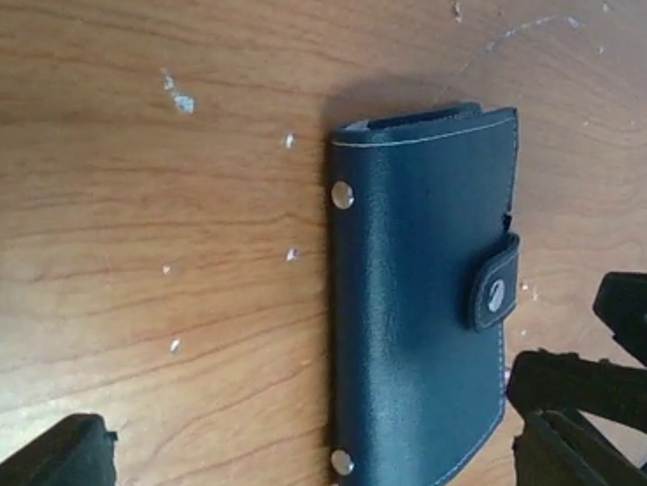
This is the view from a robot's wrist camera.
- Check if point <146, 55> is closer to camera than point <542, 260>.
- Yes.
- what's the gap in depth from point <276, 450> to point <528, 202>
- 9 centimeters.
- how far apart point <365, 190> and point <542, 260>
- 15 centimeters.
